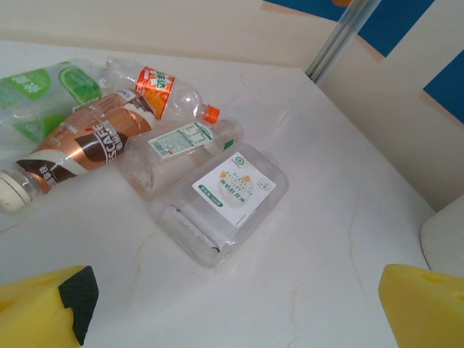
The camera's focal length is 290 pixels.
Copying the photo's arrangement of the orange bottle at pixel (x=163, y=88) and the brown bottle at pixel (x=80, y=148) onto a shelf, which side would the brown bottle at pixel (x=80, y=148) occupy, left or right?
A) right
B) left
B)
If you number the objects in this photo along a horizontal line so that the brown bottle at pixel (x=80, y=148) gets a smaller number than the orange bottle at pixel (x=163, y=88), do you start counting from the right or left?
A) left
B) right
A)
